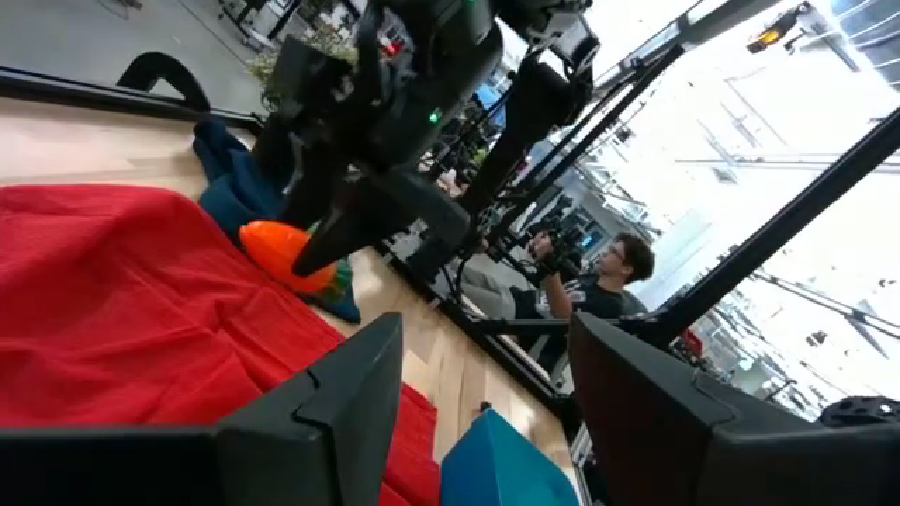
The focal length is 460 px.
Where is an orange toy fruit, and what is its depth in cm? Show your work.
Pixel: (273, 241)
Endpoints: (270, 273), (304, 232)
Apparent size = sqrt((304 - 270)**2 + (273 - 232)**2) = 53 px
Actual size ~ 3.5 cm
Depth = focal length * actual size / apparent size = 460 * 3.5 / 53 = 30.4 cm
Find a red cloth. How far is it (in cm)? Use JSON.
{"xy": [155, 332], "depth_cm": 29.1}
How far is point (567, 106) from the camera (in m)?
0.535
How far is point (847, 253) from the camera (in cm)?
332.3
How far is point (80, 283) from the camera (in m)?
0.277
